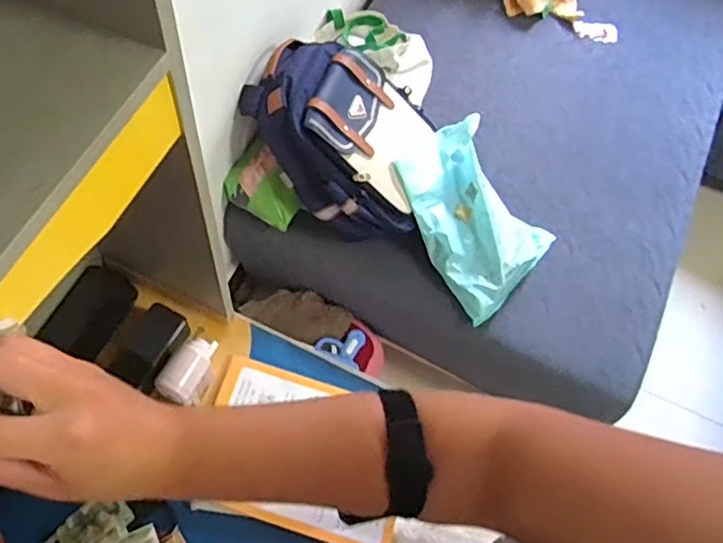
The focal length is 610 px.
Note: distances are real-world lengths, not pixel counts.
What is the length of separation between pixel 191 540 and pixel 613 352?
0.914 meters

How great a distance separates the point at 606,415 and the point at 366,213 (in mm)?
625

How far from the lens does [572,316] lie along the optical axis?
129.4cm

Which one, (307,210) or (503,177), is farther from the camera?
(503,177)

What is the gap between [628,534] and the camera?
30.1cm

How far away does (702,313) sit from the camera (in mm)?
1880

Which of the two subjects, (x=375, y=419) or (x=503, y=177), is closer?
(x=375, y=419)

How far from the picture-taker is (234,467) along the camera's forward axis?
36.2cm

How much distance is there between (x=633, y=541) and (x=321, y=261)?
39.47 inches

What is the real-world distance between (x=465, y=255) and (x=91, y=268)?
72.0 centimetres

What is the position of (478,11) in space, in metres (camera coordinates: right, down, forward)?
(0.313, -0.712, 1.697)

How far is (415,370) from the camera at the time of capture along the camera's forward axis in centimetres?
154.6

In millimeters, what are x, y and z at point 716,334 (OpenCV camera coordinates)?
(1015, 180, 1858)

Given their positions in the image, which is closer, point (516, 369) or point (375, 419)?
point (375, 419)

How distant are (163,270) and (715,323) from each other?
167.2 cm

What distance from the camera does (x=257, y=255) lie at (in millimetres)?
1357

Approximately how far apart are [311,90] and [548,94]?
2.418 feet

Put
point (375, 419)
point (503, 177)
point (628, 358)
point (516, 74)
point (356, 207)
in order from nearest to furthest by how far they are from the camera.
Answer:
point (375, 419) < point (356, 207) < point (628, 358) < point (503, 177) < point (516, 74)

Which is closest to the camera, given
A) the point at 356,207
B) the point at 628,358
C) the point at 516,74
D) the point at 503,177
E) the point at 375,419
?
the point at 375,419

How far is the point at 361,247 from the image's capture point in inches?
47.56

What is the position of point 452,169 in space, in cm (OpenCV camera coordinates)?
(18.2, -20.7, 126.1)

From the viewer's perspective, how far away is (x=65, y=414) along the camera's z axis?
312 millimetres

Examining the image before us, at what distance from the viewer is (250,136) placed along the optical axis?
1252 millimetres
